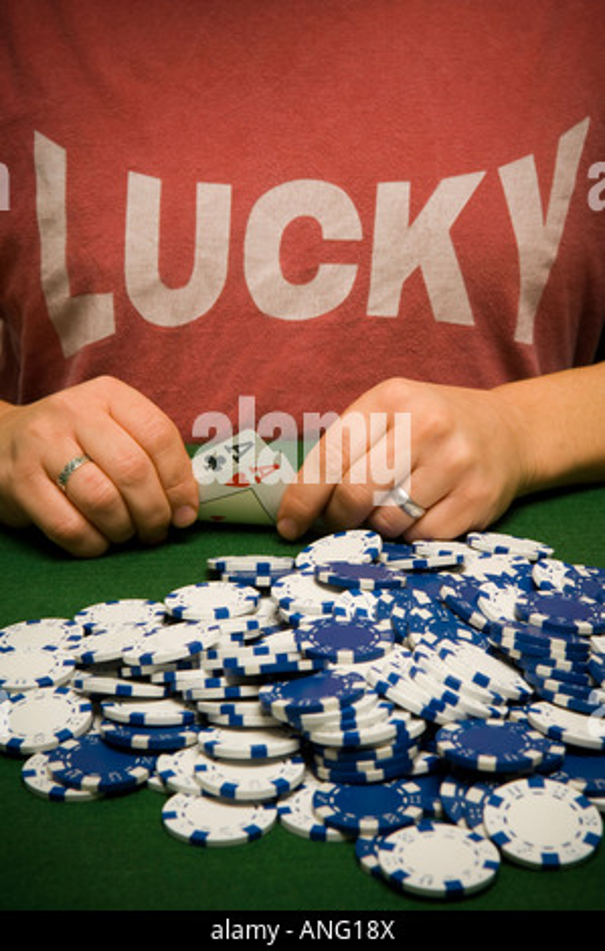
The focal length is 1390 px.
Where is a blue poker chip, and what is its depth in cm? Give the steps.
Location: (492, 745)
Edge pixels: (436, 739), (549, 751)
Span in the image = sqrt((549 - 436)^2 + (751 - 739)^2) = 114 px
True span ≈ 3.9 cm
Depth = focal length * true span / span in the image = 1390 * 3.9 / 114 = 47.6 cm
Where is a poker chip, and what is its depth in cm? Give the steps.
Location: (438, 860)
Edge pixels: (379, 854), (498, 865)
Span in the image = sqrt((498 - 379)^2 + (865 - 854)^2) = 120 px
True span ≈ 3.7 cm
Depth = focal length * true span / span in the image = 1390 * 3.7 / 120 = 42.9 cm
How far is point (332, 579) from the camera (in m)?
0.55
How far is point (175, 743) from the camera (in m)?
0.48
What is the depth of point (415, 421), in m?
0.61
